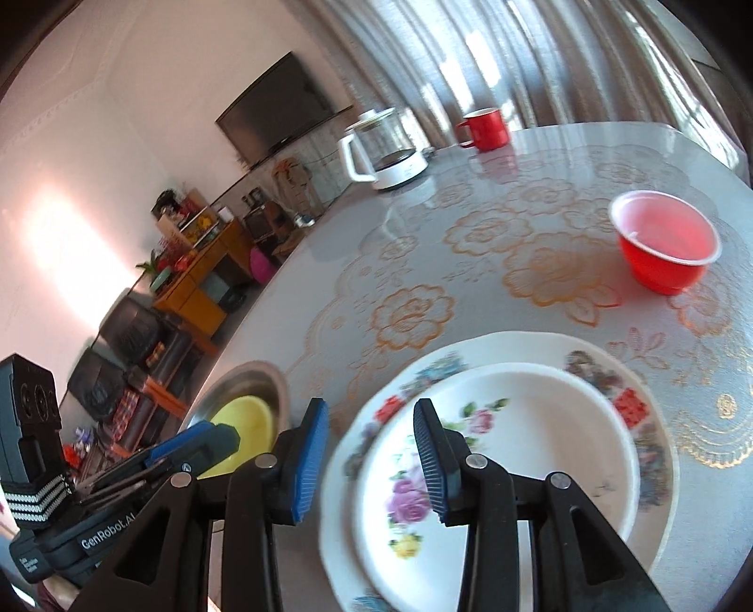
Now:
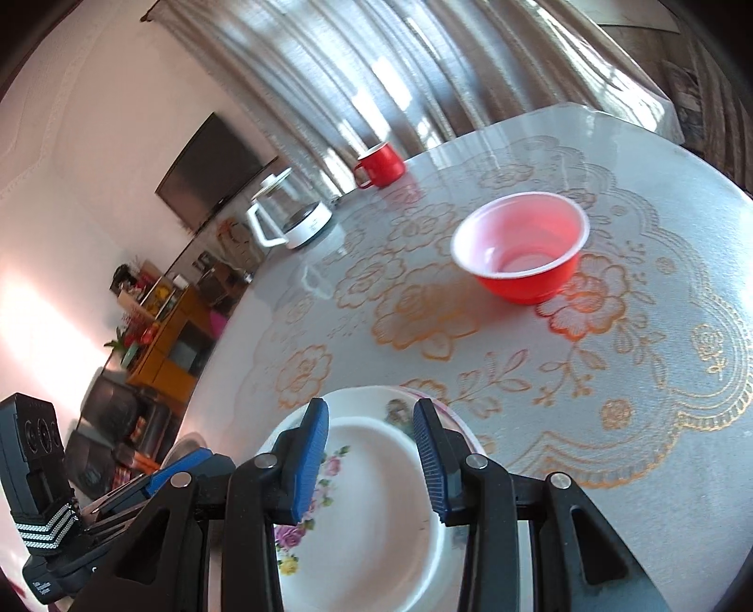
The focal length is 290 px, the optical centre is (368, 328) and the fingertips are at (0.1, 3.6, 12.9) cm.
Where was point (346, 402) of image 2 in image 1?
[504, 347]
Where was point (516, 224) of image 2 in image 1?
[654, 218]
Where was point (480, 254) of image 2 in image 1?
[629, 233]
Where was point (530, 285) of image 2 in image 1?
[680, 273]
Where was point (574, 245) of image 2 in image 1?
[713, 252]
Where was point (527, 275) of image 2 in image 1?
[681, 263]
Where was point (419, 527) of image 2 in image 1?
[601, 485]
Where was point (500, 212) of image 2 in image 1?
[643, 202]
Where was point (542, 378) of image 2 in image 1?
[677, 362]
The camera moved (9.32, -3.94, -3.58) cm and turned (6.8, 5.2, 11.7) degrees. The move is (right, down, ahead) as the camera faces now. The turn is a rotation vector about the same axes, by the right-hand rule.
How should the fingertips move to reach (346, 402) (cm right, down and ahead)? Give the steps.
Match in image 1: (504, 347)
Lens distortion: too large to triangulate
Depth by eye ~ 20.2 cm
Right of the camera ~ -1.6 cm
Down from the camera ~ 5.3 cm
Offset = (right, down, depth) - fingertips = (-1.6, 5.3, 20.2) - (0.1, 3.6, 12.9) = (-1.7, 1.7, 7.3) cm
Would closing now pinch that exact spot? no
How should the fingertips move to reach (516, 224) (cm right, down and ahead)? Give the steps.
Match in image 1: (654, 218)
Lens distortion: too large to triangulate
Depth by eye ~ 22.2 cm
Right of the camera ~ 13.2 cm
Down from the camera ~ -9.3 cm
Offset = (right, down, depth) - fingertips = (13.2, -9.3, 22.2) - (0.1, 3.6, 12.9) = (13.1, -12.9, 9.3) cm
Would closing now pinch that exact spot? no
